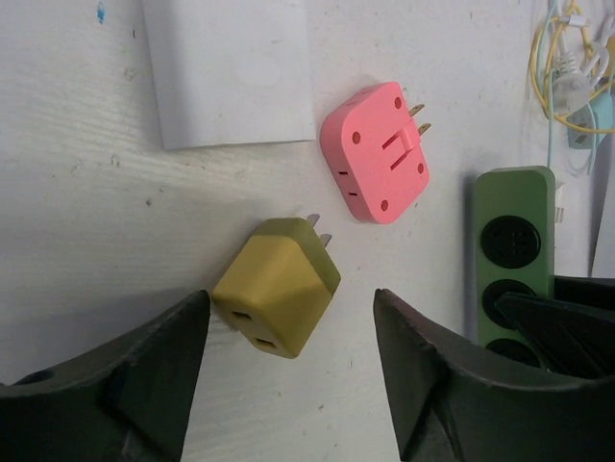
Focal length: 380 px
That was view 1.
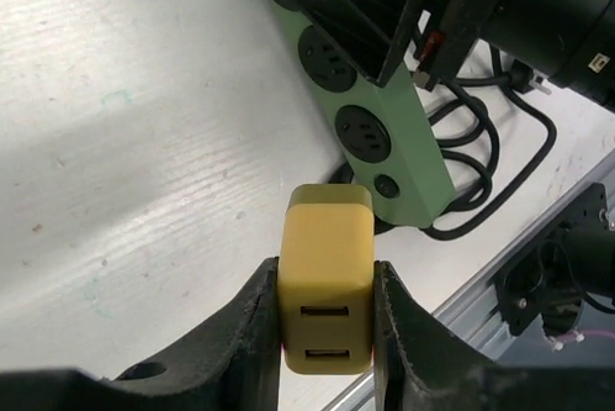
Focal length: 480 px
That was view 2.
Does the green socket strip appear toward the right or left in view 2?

Right

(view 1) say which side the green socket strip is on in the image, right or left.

Right

